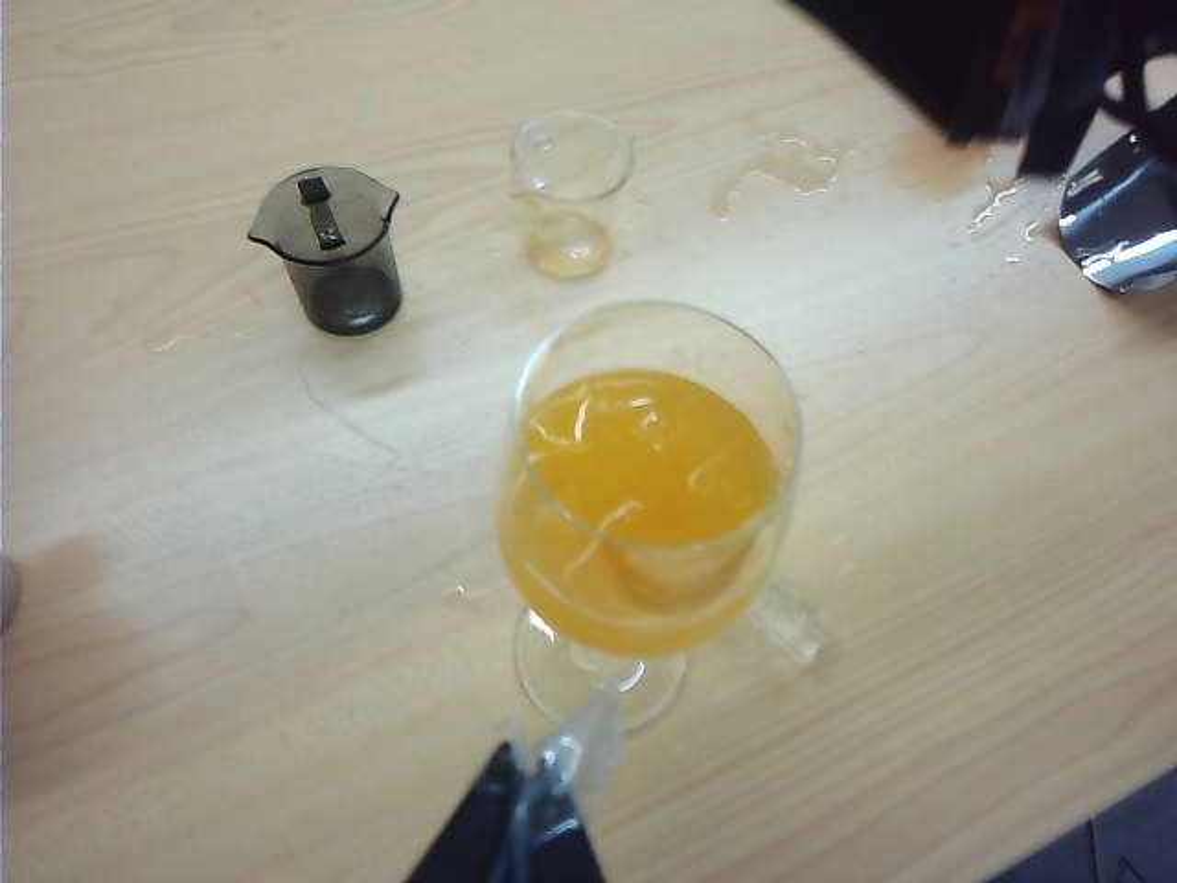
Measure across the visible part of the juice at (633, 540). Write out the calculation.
Real size ≈ 7.4 cm
Edges: (604, 648), (678, 376)
Size in pixels = √((678 − 604)² + (648 − 376)²) = 282 px
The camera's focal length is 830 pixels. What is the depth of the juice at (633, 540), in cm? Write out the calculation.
Depth = focal length × real size / size in pixels = 830 × 7.4 / 282 = 21.8 cm
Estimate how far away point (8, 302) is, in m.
0.42
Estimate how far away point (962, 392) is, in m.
0.43
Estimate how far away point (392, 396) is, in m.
0.41
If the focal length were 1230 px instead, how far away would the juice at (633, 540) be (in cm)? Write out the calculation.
Depth = focal length × real size / size in pixels = 1230 × 7.4 / 282 = 32.3 cm
